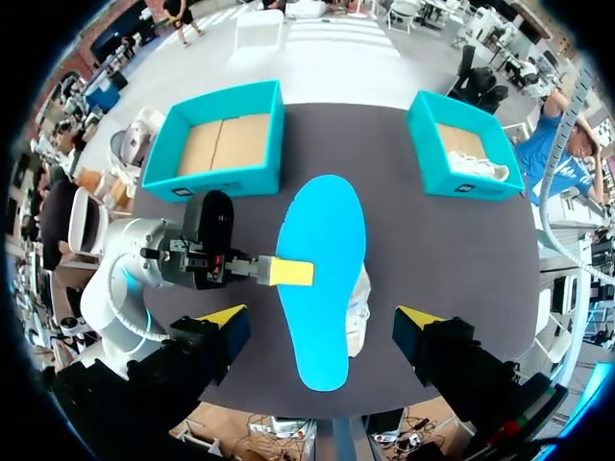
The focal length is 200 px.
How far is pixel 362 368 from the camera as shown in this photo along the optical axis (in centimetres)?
43.7

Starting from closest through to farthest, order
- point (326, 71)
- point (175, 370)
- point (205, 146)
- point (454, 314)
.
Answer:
point (175, 370), point (454, 314), point (205, 146), point (326, 71)

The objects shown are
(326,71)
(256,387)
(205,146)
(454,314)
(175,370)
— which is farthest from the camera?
(326,71)

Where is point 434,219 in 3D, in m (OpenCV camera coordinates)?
(0.319, -0.047, 0.508)

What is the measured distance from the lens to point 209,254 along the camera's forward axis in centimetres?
17.7

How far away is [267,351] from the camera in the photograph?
0.443 meters

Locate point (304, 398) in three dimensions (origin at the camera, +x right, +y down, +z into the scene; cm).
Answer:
(-4.8, 44.1, 41.9)

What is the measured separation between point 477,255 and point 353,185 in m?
0.445

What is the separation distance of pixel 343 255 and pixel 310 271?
35 millimetres

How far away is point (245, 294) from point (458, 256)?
0.597m

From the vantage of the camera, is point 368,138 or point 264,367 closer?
point 264,367

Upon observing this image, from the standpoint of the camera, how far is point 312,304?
190 mm

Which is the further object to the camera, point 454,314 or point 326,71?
point 326,71

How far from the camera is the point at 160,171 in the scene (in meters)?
0.427

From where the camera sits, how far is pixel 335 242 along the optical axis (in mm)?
198

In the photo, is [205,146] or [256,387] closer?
[256,387]

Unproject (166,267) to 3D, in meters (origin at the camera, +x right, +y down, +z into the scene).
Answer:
(-0.177, 0.036, 0.180)

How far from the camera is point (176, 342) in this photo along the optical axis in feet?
0.185

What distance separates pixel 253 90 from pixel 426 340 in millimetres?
640

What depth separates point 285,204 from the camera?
19.92 inches

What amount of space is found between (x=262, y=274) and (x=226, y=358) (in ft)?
0.332

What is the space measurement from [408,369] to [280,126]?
757 millimetres

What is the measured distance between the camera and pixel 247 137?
533mm
